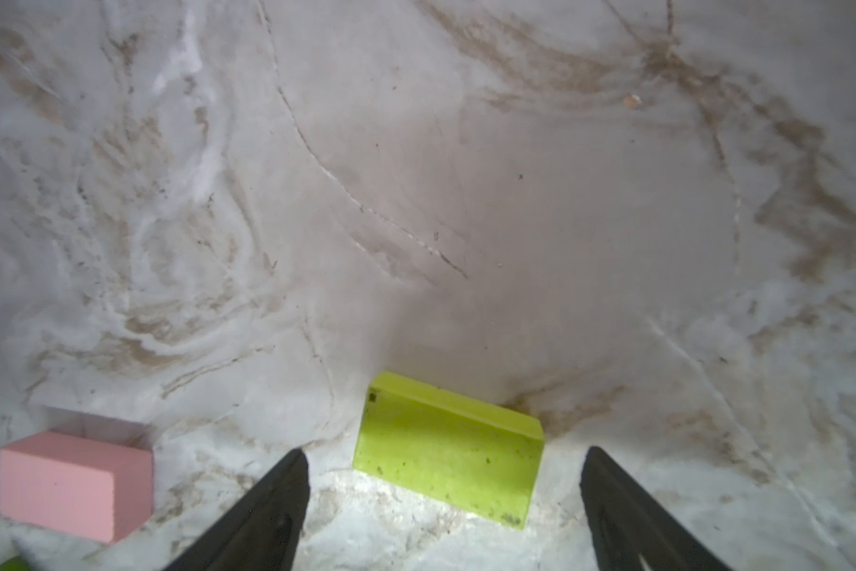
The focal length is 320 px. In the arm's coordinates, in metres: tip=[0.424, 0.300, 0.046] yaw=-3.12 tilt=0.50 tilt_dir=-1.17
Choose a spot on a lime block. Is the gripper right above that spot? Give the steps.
Lime block: at (446, 459)
Going straight down, the gripper lands at: (449, 445)
Gap right in the image ≈ -0.001 m
Gap up in the image ≈ -0.005 m
Image right, in the arm's axes = (cos(yaw), sin(yaw)) = (cos(-3.12), sin(-3.12)) = (-1.000, -0.022)
Image up, in the arm's axes = (-sin(yaw), cos(yaw)) = (0.022, -1.000)
Move = gap right · image right + gap up · image up = -0.001 · (-1.000, -0.022) + (-0.005) · (0.022, -1.000) = (0.001, 0.005) m
New position = tip + move = (0.424, 0.300) + (0.001, 0.005) = (0.425, 0.305) m
Distance to move = √(0.001² + 0.005²) = 0.005 m
Lined up (within 0.02 m)? 0.005 < 0.02, so yes
